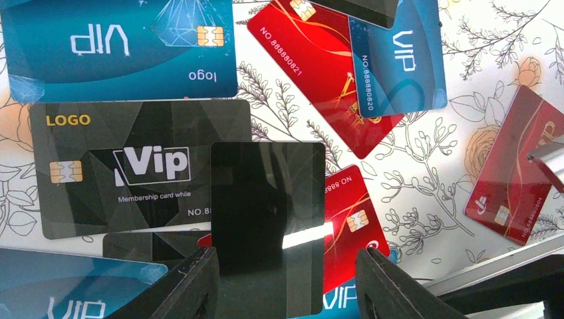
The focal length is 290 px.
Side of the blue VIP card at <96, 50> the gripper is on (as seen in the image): right
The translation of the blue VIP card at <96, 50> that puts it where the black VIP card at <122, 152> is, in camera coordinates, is 8 mm to the right, 41 mm down and 4 mm forward.
